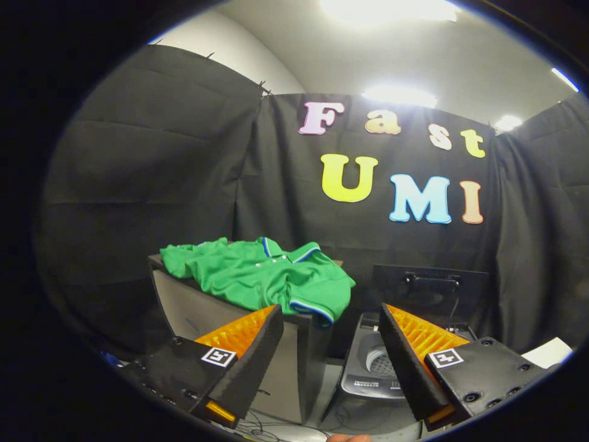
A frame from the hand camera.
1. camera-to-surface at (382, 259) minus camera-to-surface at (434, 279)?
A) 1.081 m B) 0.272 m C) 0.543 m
C
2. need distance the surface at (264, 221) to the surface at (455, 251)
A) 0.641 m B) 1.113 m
B
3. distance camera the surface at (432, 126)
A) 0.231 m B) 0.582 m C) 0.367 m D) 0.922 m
D
